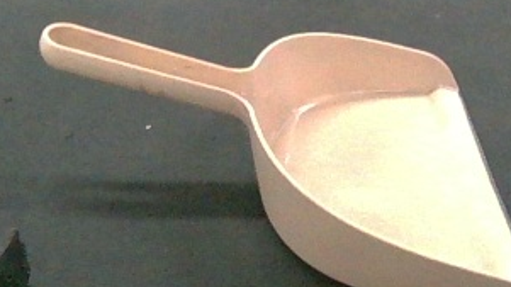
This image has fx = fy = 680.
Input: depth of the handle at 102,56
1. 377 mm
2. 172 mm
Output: 1
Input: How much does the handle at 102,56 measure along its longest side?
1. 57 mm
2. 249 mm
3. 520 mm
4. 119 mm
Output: 4
